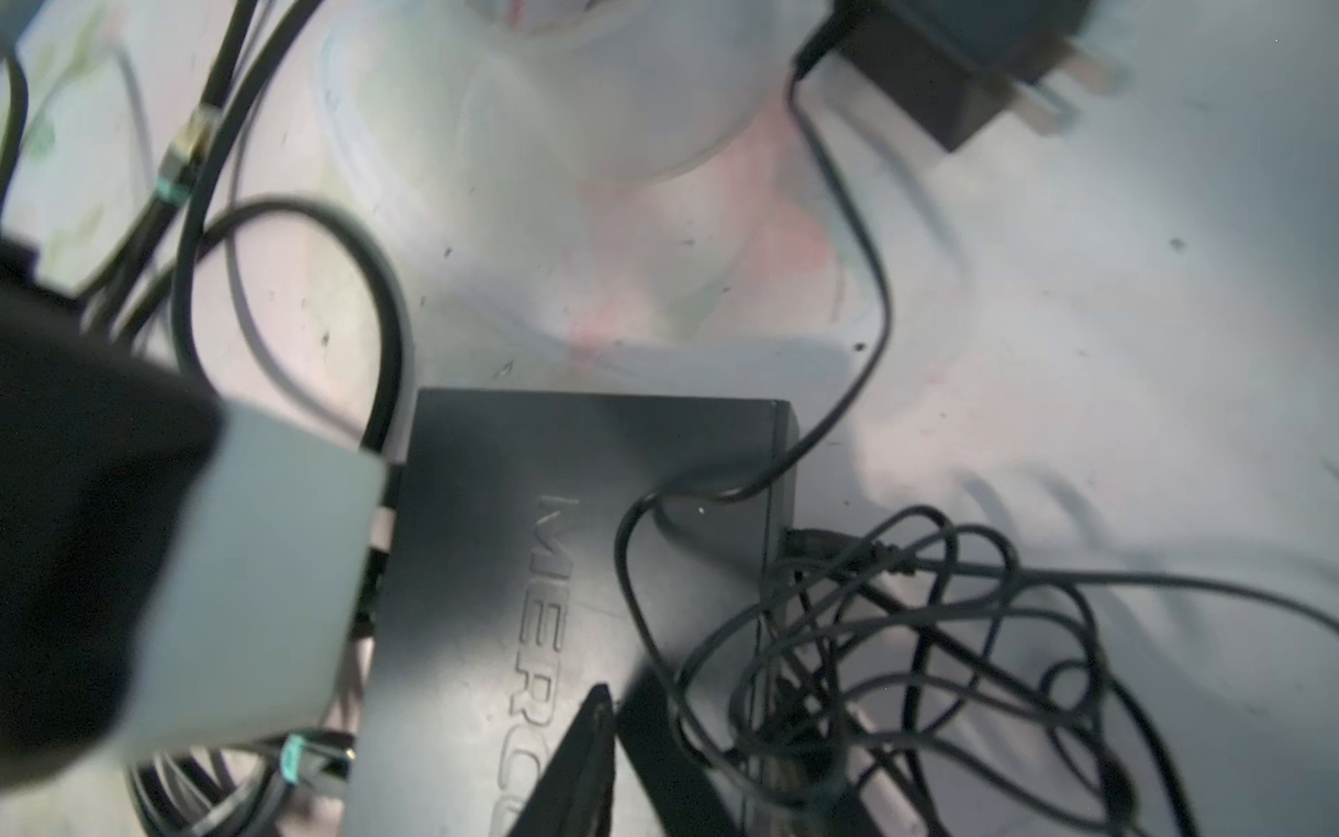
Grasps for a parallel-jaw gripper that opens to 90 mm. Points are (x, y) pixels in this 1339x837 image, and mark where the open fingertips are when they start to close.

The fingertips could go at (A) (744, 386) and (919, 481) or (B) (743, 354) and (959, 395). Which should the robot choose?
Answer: A

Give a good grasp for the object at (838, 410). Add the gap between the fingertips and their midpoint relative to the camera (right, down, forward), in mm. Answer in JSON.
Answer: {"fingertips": [[764, 379], [907, 468]], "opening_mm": 40, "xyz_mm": [37, -4, 116]}

